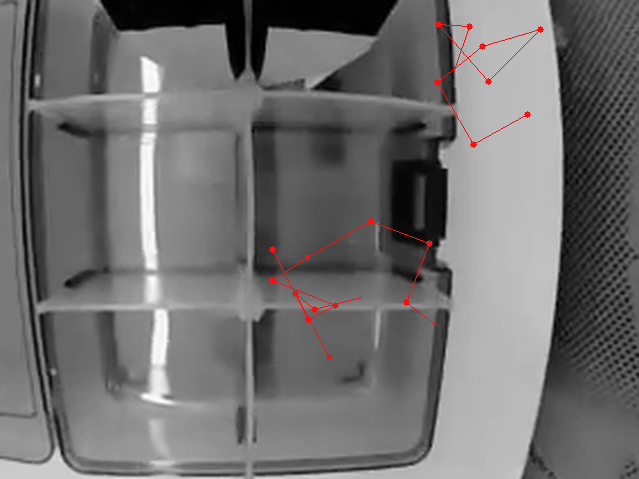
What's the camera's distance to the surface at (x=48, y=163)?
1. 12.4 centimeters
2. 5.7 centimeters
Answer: 1
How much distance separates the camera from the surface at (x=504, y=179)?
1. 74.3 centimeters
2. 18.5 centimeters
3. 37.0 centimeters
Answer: 2
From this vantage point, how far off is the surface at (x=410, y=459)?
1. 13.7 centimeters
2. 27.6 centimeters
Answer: 1
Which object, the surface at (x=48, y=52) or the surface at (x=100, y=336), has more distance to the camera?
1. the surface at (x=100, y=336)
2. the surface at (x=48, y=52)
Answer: 1
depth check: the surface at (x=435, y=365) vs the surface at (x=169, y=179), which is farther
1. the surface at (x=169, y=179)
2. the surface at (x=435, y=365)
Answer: 1
